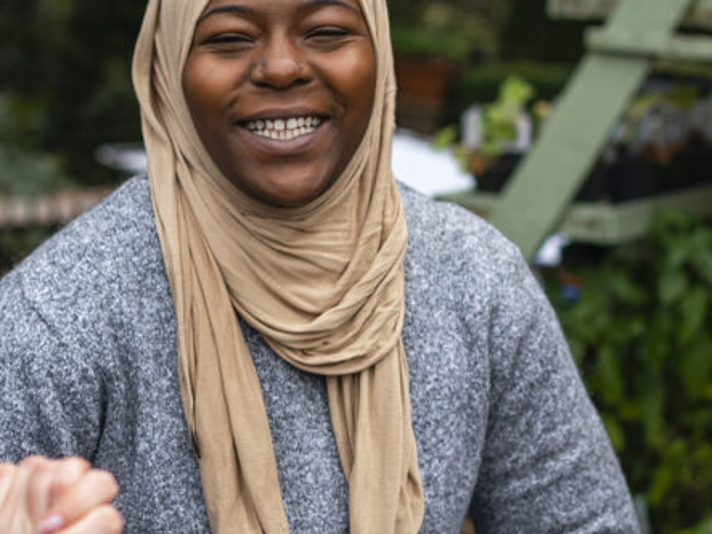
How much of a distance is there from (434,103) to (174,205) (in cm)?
913

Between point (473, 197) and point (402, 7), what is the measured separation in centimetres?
1063

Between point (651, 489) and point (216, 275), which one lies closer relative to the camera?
point (216, 275)

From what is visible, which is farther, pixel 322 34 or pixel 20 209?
pixel 20 209

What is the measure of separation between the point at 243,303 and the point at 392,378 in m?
0.25

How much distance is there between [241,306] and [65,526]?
0.78 metres

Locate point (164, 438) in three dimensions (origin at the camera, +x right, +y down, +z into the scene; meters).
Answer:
(-0.27, 0.24, 2.20)

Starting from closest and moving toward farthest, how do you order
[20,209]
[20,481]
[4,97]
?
[20,481] < [20,209] < [4,97]

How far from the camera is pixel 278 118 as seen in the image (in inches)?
87.6

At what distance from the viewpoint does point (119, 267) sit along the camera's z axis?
7.33 ft

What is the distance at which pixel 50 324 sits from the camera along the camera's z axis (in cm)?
217

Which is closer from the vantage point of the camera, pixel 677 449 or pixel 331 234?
pixel 331 234

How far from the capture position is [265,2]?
2.22 meters

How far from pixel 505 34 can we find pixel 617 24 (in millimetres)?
9123

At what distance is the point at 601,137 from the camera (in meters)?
3.87

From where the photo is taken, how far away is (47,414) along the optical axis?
2148mm

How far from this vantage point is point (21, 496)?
155 centimetres

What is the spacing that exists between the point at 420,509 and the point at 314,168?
525 millimetres

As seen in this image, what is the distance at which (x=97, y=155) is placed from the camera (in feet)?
29.4

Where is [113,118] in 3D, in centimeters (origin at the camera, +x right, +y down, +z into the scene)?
(-143, -88, 908)

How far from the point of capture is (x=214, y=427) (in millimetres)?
2172

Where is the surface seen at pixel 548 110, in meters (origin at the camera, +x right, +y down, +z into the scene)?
(0.56, -0.45, 4.36)

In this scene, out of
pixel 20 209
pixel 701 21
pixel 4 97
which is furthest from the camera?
pixel 4 97
